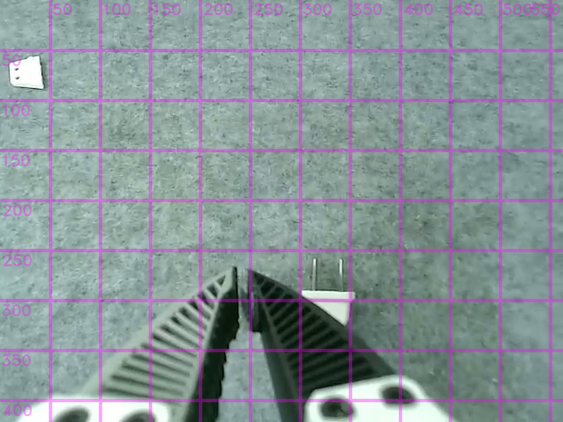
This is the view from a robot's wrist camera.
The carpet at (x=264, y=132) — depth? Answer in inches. 8.5 inches
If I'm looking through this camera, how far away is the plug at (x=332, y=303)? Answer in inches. 6.7 inches
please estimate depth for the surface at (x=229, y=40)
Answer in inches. 9.5 inches
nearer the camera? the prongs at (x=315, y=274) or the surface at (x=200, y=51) the prongs at (x=315, y=274)
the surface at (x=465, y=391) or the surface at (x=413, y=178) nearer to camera the surface at (x=465, y=391)
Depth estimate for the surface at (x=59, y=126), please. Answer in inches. 8.7 inches
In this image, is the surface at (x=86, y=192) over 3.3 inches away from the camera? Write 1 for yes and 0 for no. 1
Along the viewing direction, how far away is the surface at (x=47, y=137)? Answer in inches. 8.5 inches
